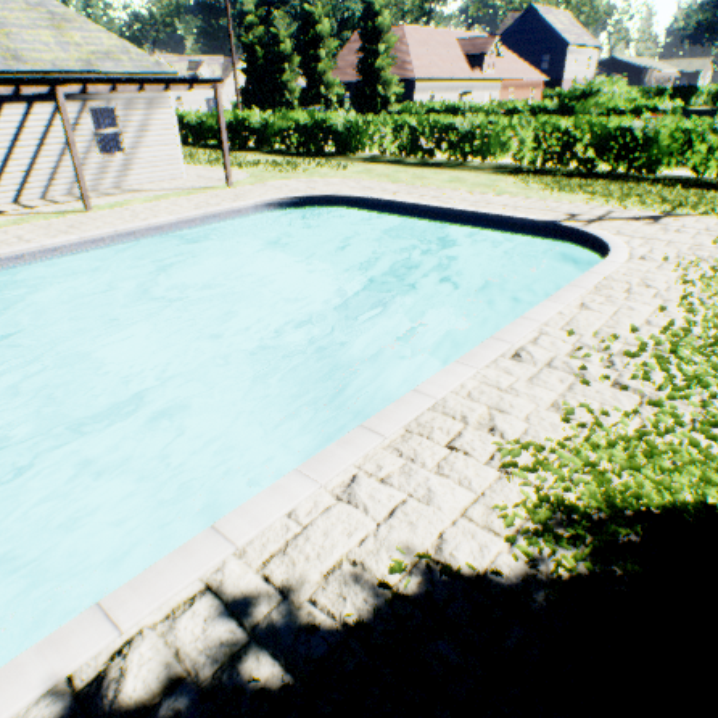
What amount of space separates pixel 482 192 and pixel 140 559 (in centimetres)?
1363

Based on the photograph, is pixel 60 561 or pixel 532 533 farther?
pixel 60 561

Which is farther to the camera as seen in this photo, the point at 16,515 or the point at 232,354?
the point at 232,354

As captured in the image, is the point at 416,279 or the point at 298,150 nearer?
the point at 416,279

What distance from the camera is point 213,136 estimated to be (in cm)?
3051

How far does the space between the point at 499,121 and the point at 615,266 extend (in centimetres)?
1377

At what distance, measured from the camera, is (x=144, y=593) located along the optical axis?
319cm

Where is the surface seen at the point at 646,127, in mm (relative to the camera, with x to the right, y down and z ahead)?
(9114, -7309, 16655)

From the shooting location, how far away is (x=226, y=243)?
14.7m

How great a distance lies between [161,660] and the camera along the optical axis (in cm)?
284

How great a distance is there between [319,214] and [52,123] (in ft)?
28.2

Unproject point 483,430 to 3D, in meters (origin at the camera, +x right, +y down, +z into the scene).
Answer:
(1.15, 0.67, 4.77)

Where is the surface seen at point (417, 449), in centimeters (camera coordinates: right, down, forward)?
(52, 81, 453)

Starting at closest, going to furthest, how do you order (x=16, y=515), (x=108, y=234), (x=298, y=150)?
1. (x=16, y=515)
2. (x=108, y=234)
3. (x=298, y=150)

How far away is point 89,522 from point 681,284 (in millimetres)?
9522

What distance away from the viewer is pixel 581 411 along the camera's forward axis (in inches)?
198

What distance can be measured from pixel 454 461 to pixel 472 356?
1.93 metres

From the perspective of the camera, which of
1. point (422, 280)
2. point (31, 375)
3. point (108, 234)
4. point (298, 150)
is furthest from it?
point (298, 150)

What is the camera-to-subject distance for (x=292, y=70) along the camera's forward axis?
48.0 metres

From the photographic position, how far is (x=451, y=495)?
4.01m

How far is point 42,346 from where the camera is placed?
11687 millimetres

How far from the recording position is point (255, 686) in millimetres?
2710

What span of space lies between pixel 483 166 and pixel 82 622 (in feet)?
69.4
